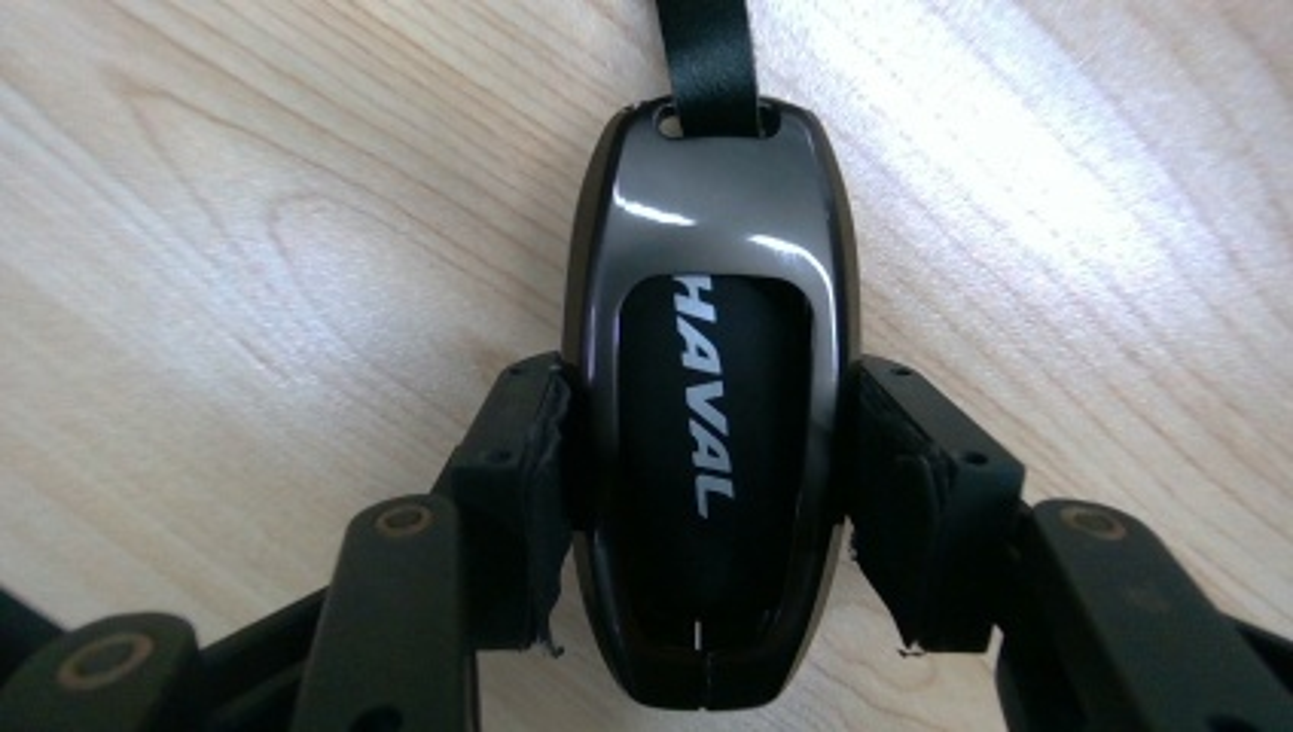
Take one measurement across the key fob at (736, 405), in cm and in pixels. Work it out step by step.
True size ≈ 3.3 cm
Edge pixels: (577, 405), (840, 405)
Size in the image = 840 − 577 = 263 px
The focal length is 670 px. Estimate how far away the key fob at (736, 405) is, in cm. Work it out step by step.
Distance = focal length × true size / size in the image = 670 × 3.3 / 263 = 8.4 cm
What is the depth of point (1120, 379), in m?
0.109
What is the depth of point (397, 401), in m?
0.119
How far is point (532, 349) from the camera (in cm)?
11.5
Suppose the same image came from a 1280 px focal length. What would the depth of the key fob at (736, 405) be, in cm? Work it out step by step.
Distance = focal length × true size / size in the image = 1280 × 3.3 / 263 = 16.1 cm
